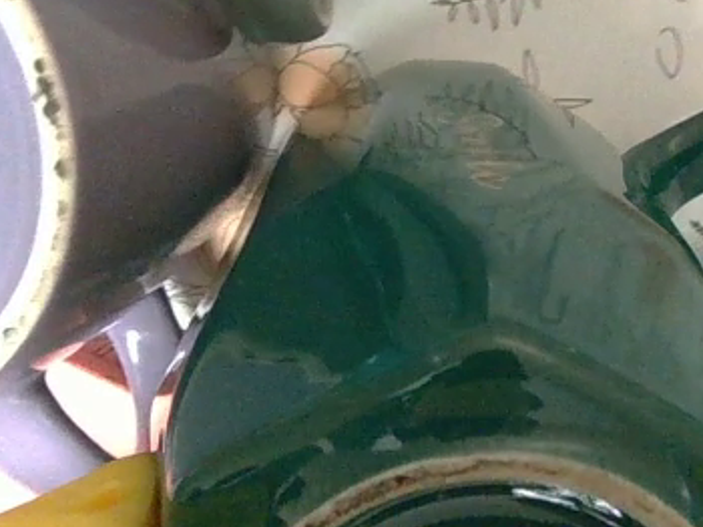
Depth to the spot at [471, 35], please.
Close to 16.3 cm.
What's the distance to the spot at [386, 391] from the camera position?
Approximately 6.6 cm.
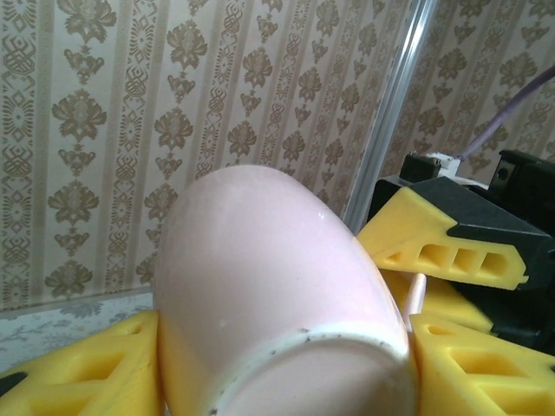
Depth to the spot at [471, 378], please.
Close to 6.0 cm.
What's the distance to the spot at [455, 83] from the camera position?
Approximately 78.6 cm.
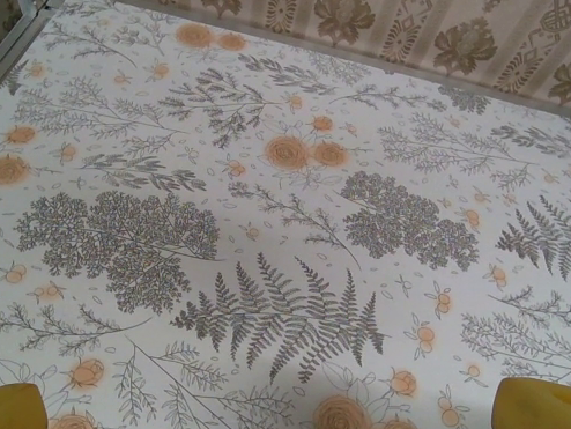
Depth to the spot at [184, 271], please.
Close to 34.1 cm.
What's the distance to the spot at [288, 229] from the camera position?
Approximately 37.8 cm.
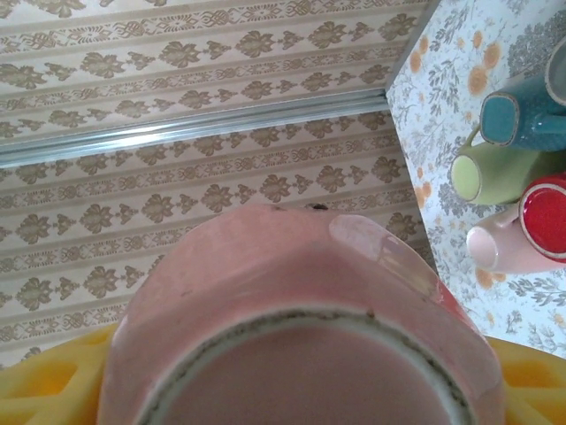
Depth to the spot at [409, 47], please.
Close to 67.4 cm.
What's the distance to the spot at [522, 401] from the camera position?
Approximately 5.7 cm.
